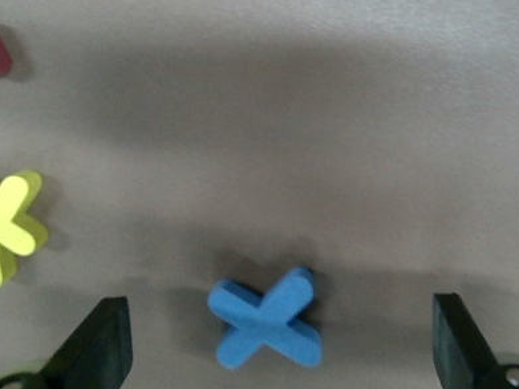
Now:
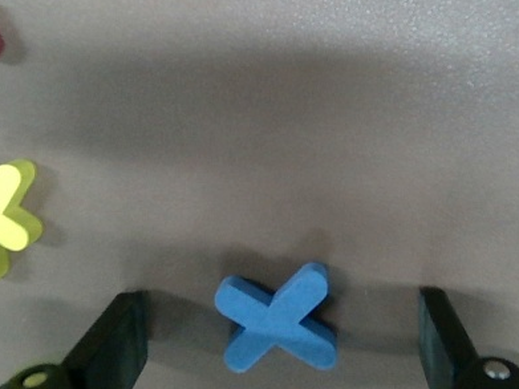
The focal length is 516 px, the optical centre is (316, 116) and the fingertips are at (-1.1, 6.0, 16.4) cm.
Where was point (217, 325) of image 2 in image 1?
[210, 324]
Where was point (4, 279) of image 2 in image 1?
[12, 281]
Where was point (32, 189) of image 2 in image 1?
[38, 197]
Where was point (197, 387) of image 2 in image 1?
[191, 381]
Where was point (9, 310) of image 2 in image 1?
[17, 310]
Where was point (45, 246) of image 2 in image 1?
[51, 250]
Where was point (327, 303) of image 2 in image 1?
[312, 305]
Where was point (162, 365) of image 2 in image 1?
[157, 362]
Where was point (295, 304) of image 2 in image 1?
[283, 306]
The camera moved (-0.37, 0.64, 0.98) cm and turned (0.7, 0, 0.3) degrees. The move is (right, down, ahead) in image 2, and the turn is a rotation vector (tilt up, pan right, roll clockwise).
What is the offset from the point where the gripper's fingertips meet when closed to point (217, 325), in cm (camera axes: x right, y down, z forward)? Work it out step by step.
Match in image 1: (210, 324)
Lens distortion: small
Corrected for the turn = (210, 324) rotated by (-0.7, 0, -0.3) degrees = (211, 332)
Disparity in y = 332 - 325 = 7 px, too small to triangulate
Estimated depth ≈ 14.7 cm
Right of the camera = (x - centre x) * depth / focal length = (217 - 316) * 14.7 / 516 = -2.8 cm
Down from the camera = (y - centre y) * depth / focal length = (325 - 116) * 14.7 / 516 = 6.0 cm
Offset = (right, down, depth) - fingertips = (-2.8, 6.0, 14.7) - (-1.1, 6.0, 16.4) = (-1.7, 0.0, -1.7) cm
Between the fingers? yes
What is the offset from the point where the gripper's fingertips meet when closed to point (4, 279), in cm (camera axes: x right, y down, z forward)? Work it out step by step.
Match in image 1: (12, 281)
Lens distortion: small
Corrected for the turn = (12, 281) rotated by (-0.7, 0, -0.3) degrees = (12, 290)
Disparity in y = 290 - 279 = 11 px
Pixels from centre = 290 - 116 = 174 px
Depth = (focal length * move down - pixels from centre * move ahead) / disparity = (516 * 0.64 - 174 * 0.98) / 11 = (330.24 - 170.52) / 11 = 159.72 / 11 = 14.5 cm
Right of the camera ≈ -8.9 cm
Down from the camera ≈ 4.7 cm
Offset = (right, down, depth) - fingertips = (-8.9, 4.7, 14.5) - (-1.1, 6.0, 16.4) = (-7.8, -1.3, -1.9) cm
Between the fingers? no
